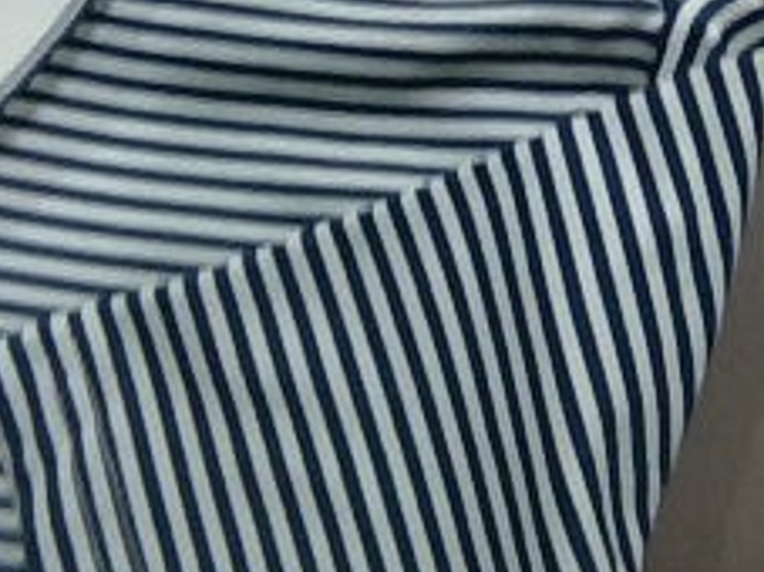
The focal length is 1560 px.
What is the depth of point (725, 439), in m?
0.288
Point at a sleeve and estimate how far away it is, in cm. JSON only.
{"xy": [341, 476], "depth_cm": 27.6}
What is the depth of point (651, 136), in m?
0.285
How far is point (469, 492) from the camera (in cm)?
27.3
